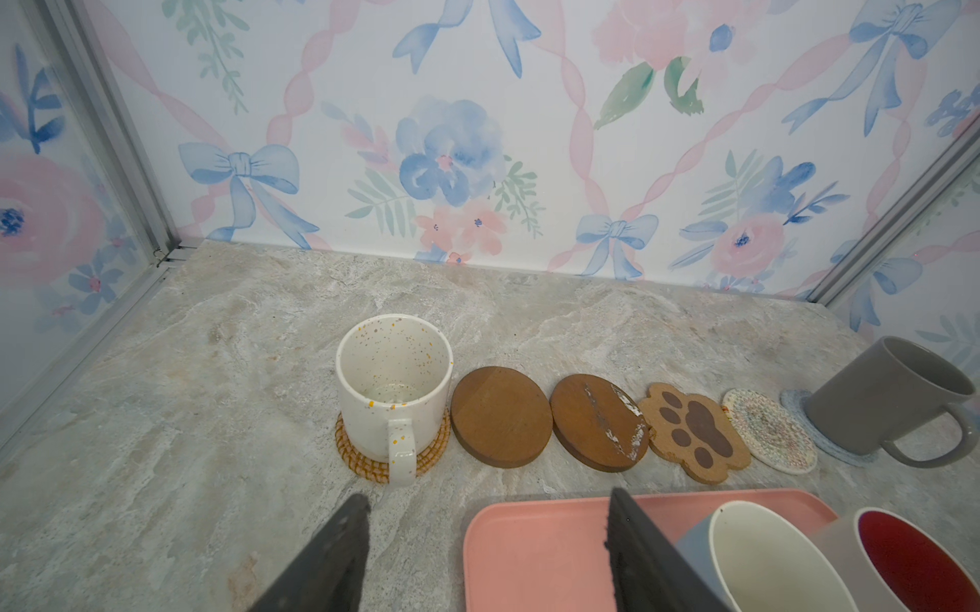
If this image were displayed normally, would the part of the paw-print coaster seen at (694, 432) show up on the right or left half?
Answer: right
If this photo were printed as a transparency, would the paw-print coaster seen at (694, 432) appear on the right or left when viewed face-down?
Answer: left
